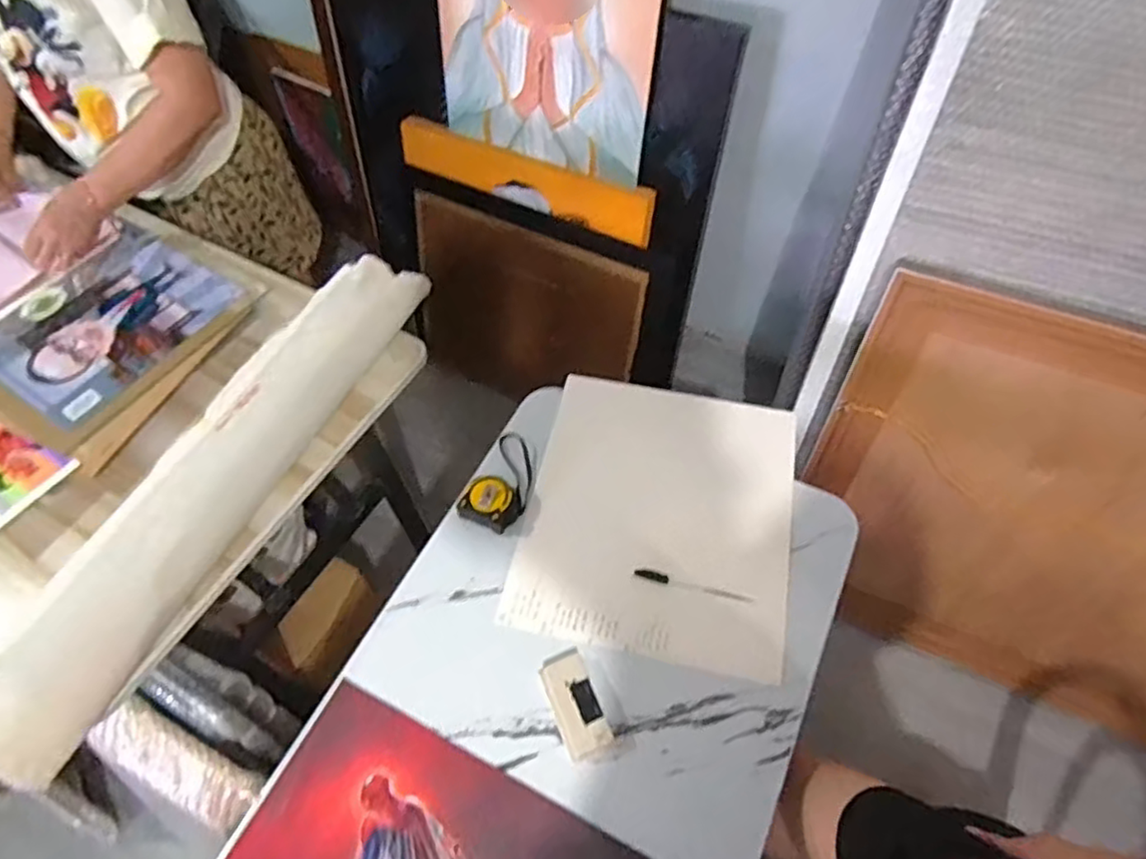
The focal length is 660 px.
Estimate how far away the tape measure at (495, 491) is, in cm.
89.3
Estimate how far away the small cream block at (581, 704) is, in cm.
74.4
